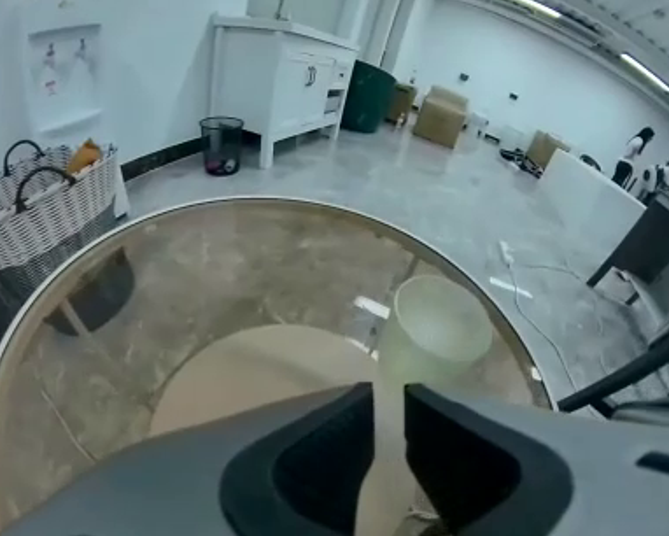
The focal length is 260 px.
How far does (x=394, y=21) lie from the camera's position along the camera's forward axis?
3240mm

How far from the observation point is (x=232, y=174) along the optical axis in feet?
4.743

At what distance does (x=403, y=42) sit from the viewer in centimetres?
351.1

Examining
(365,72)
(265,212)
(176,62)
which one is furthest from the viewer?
(365,72)

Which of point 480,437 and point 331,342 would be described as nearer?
point 480,437

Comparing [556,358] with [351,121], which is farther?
[351,121]

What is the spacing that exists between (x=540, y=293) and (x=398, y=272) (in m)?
1.122

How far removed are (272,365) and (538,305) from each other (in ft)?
3.932

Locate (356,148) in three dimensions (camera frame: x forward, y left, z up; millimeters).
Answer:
(2156, -162, 1035)

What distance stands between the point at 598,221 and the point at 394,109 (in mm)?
2750

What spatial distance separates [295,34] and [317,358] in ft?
4.900

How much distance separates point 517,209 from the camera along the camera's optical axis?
1.891 meters

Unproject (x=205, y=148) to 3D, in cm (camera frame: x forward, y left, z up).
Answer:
(134.2, 71.6, 63.5)

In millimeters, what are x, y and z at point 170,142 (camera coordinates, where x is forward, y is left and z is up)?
(1378, 968, 700)

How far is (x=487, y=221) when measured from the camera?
5.191 ft

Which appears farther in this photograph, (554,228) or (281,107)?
(554,228)

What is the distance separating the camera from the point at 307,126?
5.659ft

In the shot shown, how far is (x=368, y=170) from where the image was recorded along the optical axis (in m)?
1.809

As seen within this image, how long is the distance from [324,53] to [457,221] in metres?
1.375

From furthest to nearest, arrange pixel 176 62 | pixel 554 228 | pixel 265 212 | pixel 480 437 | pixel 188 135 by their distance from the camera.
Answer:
pixel 554 228, pixel 188 135, pixel 176 62, pixel 265 212, pixel 480 437

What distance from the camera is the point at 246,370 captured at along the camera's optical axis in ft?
1.568

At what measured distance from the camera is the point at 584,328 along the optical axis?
3.044 ft

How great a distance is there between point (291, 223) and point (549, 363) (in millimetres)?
1042
